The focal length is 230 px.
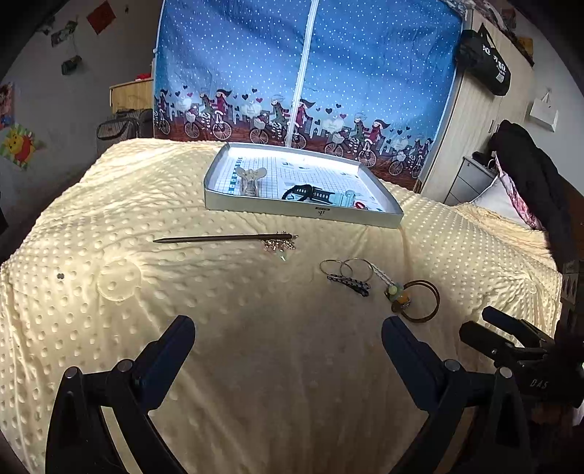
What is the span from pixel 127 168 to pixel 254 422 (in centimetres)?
54.3

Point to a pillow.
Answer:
(496,197)

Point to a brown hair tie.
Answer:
(419,300)

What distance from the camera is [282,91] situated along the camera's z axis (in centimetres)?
80.4

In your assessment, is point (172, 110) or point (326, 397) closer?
point (326, 397)

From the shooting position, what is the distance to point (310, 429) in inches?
4.44

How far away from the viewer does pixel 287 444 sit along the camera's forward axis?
100 millimetres

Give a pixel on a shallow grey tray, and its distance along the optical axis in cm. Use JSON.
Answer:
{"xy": [302, 213], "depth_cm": 34.7}

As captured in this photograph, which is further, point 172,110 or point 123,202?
point 172,110

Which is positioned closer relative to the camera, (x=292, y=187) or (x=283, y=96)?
(x=292, y=187)

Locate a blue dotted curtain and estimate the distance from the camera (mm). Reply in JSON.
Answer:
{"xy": [302, 73], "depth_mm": 748}

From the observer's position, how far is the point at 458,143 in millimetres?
918

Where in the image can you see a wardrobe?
[474,109]

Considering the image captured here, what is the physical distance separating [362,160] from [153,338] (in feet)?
3.710

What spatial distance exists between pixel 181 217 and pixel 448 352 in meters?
0.379

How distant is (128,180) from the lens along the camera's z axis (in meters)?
0.356

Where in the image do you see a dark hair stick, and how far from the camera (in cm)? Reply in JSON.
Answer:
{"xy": [222, 238], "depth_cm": 26.6}

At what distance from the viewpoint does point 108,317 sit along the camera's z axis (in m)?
0.147

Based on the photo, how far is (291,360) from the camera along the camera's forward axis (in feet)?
0.568

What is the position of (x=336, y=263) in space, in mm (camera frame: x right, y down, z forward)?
(63, 12, 290)

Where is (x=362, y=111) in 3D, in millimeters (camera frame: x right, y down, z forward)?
(341, -653, 836)

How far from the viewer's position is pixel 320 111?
2.792 feet

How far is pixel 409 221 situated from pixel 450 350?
0.963 ft
